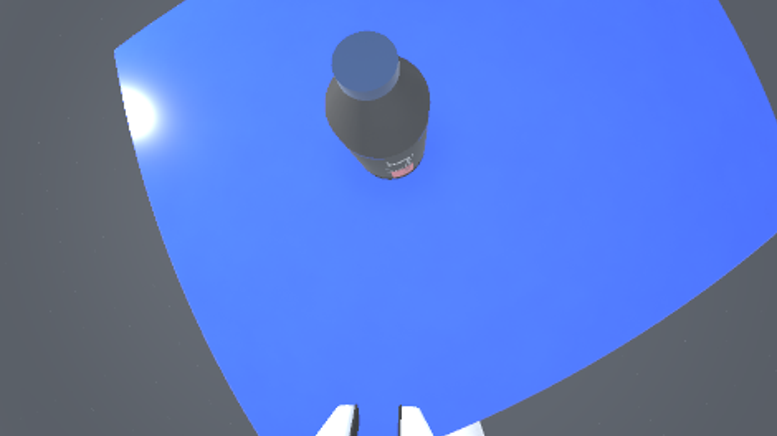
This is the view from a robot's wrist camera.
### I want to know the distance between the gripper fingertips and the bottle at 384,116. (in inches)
About 6 in from the bottle at 384,116.

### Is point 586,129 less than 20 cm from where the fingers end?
No

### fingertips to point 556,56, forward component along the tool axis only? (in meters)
I'd say 0.32 m.

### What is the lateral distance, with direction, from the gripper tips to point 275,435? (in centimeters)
14 cm to the left or so.

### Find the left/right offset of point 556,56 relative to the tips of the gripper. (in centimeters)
Should be 15 cm to the right.

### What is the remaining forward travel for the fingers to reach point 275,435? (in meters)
About 0.21 m along the axis.

